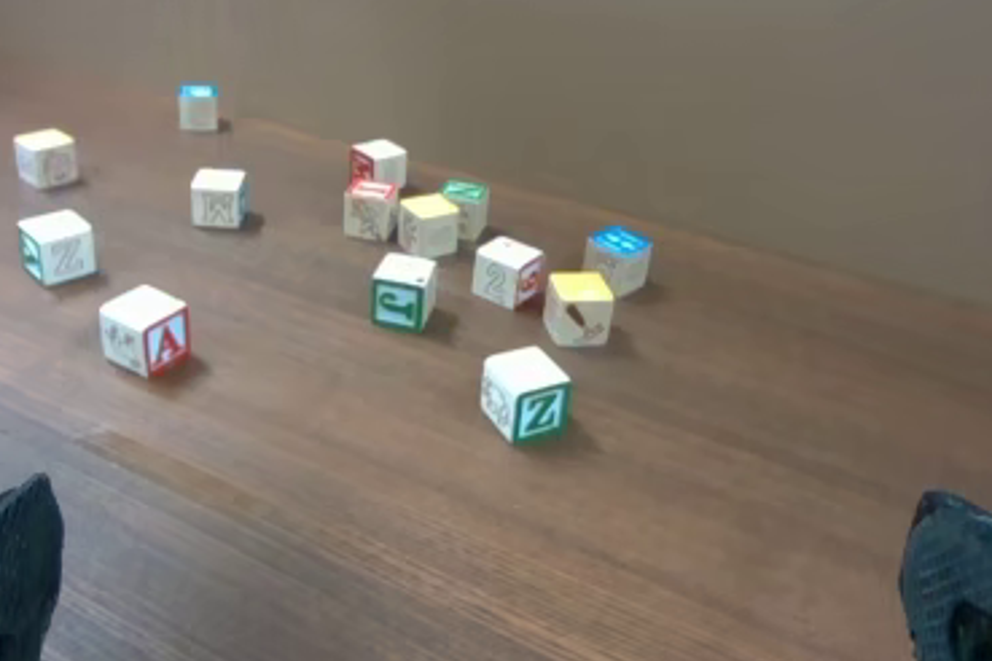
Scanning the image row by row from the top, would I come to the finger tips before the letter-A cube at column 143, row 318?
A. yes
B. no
B.
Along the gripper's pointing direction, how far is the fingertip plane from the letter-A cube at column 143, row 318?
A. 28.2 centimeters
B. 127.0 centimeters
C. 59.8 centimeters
A.
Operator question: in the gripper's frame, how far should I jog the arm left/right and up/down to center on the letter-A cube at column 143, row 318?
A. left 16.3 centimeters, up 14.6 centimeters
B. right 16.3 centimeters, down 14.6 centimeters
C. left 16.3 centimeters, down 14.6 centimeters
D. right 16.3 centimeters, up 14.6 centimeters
C.
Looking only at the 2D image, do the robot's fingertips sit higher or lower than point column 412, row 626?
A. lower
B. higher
B.
